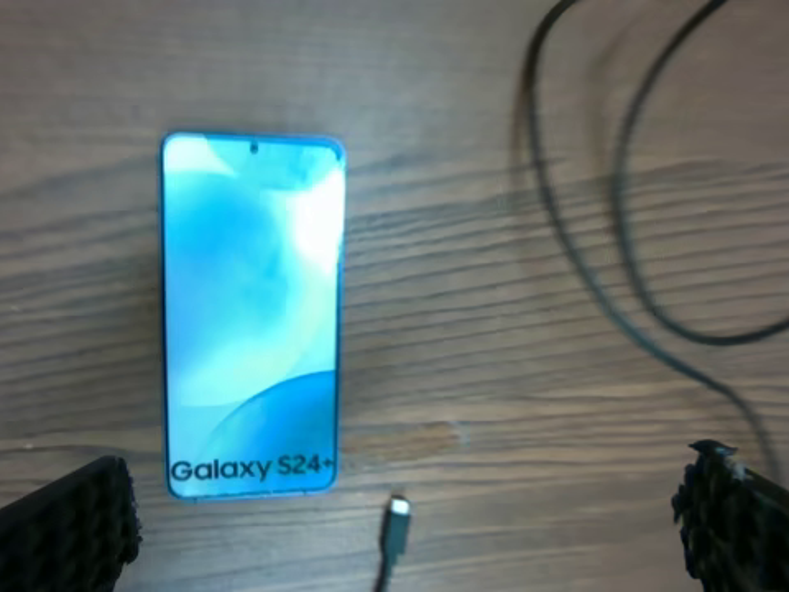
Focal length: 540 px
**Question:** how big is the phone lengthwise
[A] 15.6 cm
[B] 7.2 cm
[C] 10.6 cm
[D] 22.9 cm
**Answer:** A

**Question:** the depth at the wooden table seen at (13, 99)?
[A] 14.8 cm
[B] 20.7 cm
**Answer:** B

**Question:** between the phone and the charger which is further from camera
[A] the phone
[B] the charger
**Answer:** B

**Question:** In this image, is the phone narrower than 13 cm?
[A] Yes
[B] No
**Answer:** A

